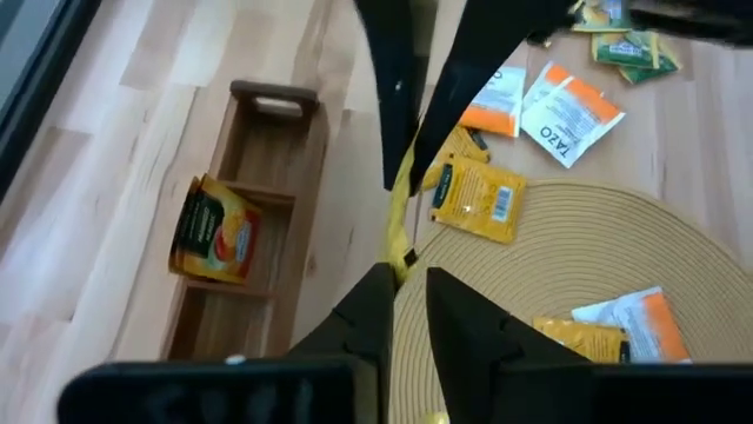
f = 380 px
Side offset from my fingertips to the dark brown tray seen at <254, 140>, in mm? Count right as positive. -125
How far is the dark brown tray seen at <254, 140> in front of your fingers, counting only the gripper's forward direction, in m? 0.253
